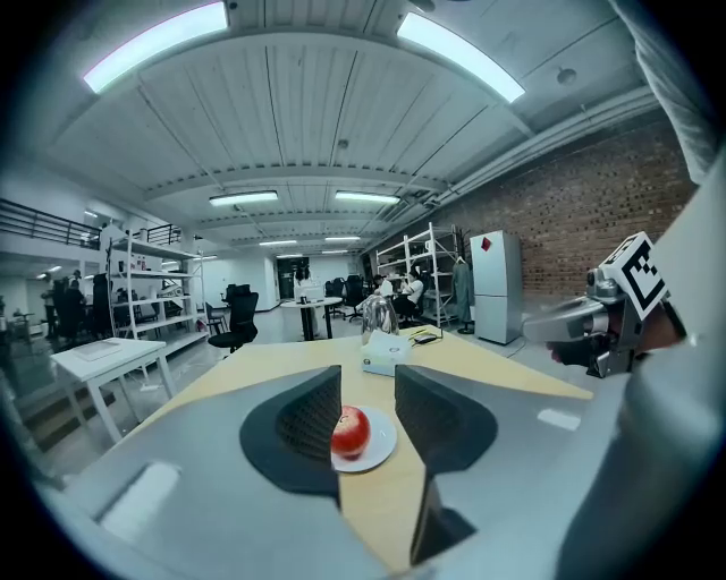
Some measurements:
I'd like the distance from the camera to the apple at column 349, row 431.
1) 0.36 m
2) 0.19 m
2

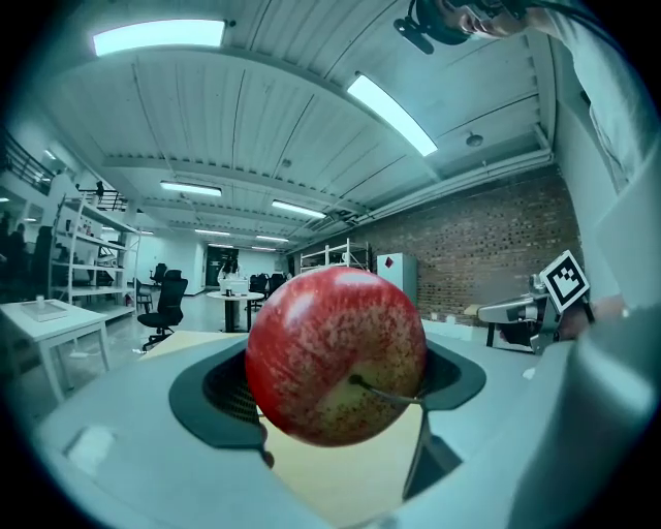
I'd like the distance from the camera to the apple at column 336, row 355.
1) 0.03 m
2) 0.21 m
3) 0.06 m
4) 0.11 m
3

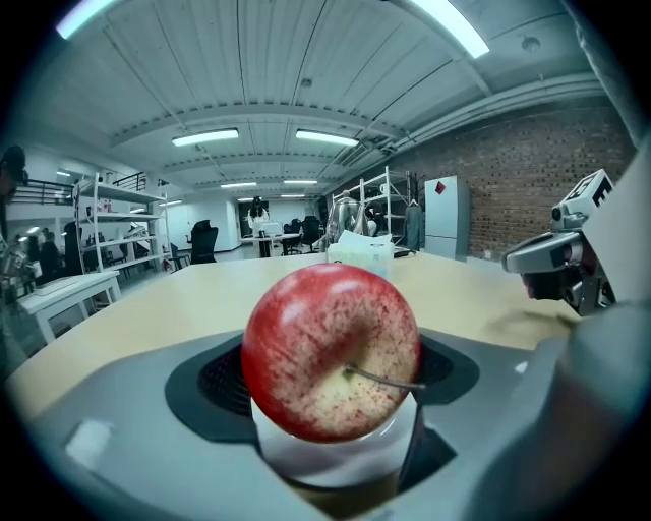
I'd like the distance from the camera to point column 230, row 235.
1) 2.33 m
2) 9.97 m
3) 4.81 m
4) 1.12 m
3

